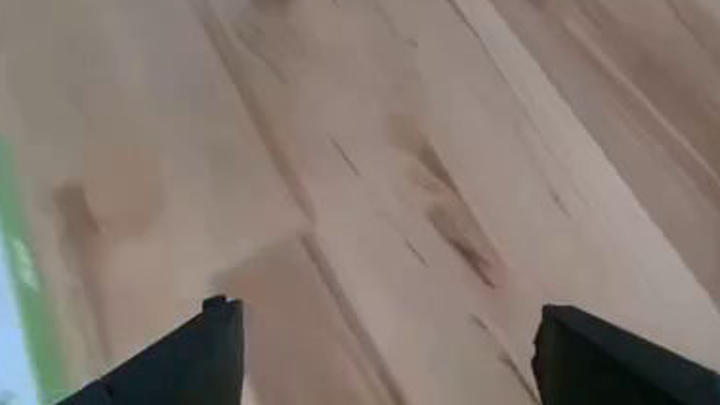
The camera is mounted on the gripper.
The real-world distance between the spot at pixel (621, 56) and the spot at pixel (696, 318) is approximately 8.3cm.
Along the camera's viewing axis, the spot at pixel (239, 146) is 21.8cm out.
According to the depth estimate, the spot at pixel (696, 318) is 17.0cm from the camera.
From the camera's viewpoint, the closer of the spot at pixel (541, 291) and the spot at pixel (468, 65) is the spot at pixel (541, 291).
